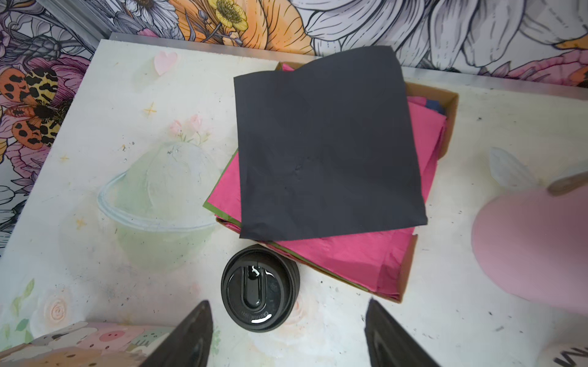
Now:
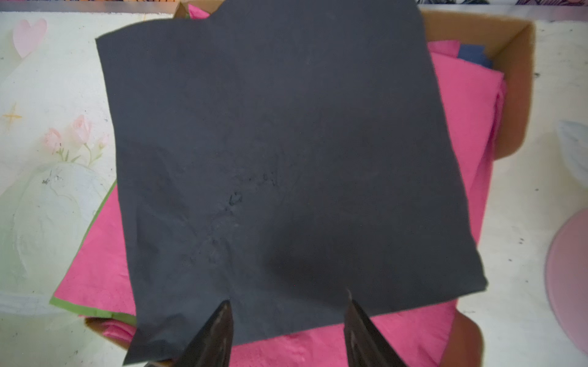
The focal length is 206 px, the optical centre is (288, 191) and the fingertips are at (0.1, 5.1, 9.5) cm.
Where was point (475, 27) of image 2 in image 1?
[432, 92]
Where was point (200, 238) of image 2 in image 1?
[278, 185]
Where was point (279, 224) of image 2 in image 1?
[320, 181]
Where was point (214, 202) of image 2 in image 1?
[287, 168]
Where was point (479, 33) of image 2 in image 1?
[435, 95]
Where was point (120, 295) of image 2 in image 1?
[235, 208]
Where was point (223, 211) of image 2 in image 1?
[291, 172]
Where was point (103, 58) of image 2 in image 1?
[236, 88]
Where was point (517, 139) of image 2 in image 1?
[446, 148]
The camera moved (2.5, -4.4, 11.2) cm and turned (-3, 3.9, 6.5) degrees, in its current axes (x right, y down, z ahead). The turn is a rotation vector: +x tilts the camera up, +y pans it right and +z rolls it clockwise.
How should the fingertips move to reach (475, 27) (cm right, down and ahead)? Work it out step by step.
In image 1: (432, 92)
Lens distortion: small
Without the rotation = (432, 92) rotated by (3, -3.9, -6.5) degrees = (403, 68)
Disparity in x = 403 - 475 = -72 px
Pixels from centre = 403 - 288 = 115 px
Depth = (focal length × move right - pixels from centre × move ahead) / disparity = (206 × 2.5 - 115 × 11.2) / (-72) = (515 - 1288) / (-72) = -773 / (-72) = 10.7 cm
Right of the camera ≈ 9.7 cm
Down from the camera ≈ -8.0 cm
Offset = (right, down, depth) - fingertips = (9.7, -8.0, 10.7) - (0.1, 5.1, 9.5) = (9.6, -13.1, 1.2) cm
Is that point where the fingertips would close? no
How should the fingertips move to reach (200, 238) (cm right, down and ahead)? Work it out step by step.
In image 1: (278, 185)
Lens distortion: small
Without the rotation = (278, 185) rotated by (3, -3.9, -6.5) degrees = (263, 176)
Disparity in x = 263 - 200 = 63 px
Pixels from centre = 263 - 288 = -25 px
Depth = (focal length × move right - pixels from centre × move ahead) / disparity = (206 × 2.5 - (-25) × 11.2) / 63 = (515 - (-280)) / 63 = 795 / 63 = 12.6 cm
Right of the camera ≈ -5.4 cm
Down from the camera ≈ 2.6 cm
Offset = (right, down, depth) - fingertips = (-5.4, 2.6, 12.6) - (0.1, 5.1, 9.5) = (-5.5, -2.5, 3.1) cm
Is that point where the fingertips would close? no
